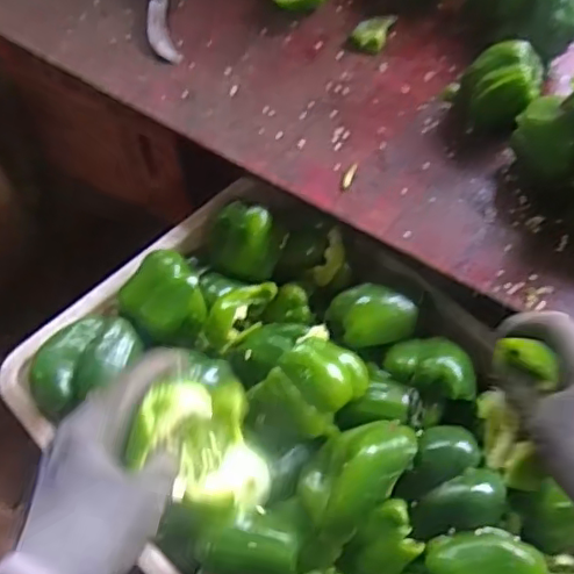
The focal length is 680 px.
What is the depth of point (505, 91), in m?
0.62
